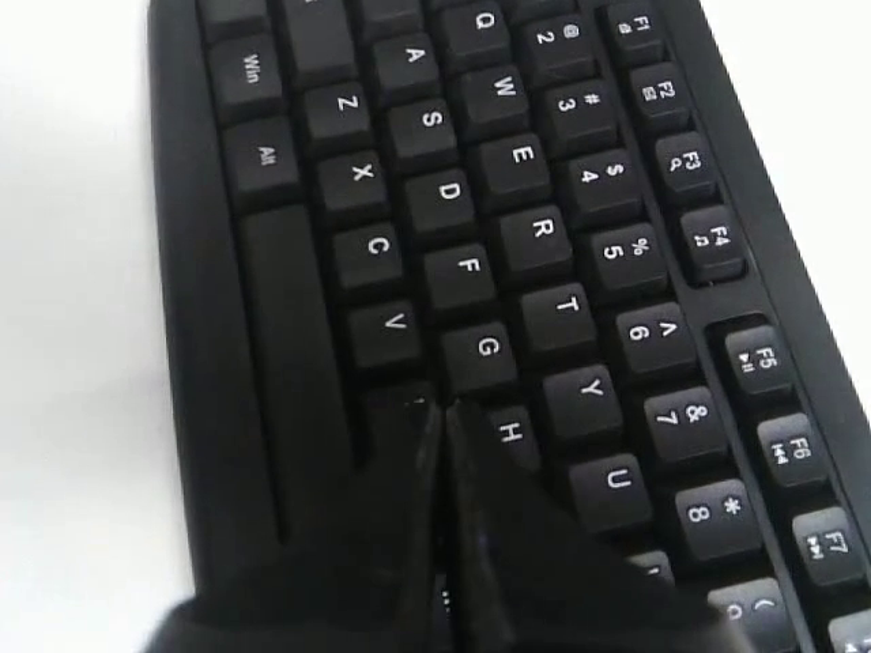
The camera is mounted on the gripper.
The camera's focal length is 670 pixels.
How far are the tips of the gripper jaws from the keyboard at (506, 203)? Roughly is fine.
67 millimetres
